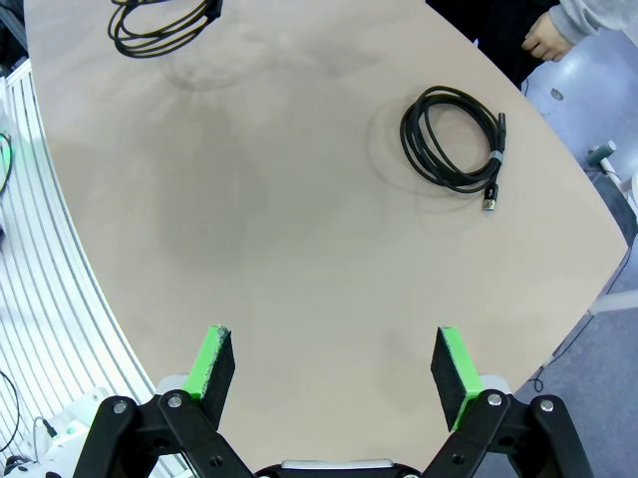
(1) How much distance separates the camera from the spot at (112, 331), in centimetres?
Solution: Estimated at 35 centimetres.
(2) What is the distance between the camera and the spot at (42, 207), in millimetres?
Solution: I'd estimate 376 millimetres.
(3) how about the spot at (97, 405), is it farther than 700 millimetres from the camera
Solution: nope
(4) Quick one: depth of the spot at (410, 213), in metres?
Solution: About 0.38 metres.
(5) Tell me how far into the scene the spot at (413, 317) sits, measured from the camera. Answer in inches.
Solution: 14 inches, roughly.
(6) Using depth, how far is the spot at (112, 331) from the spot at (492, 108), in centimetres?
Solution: 54 centimetres or so.
